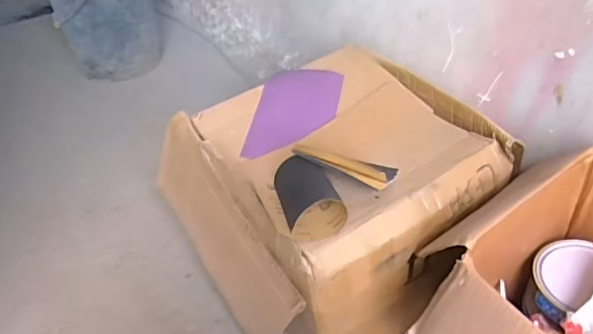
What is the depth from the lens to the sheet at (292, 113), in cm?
88.6
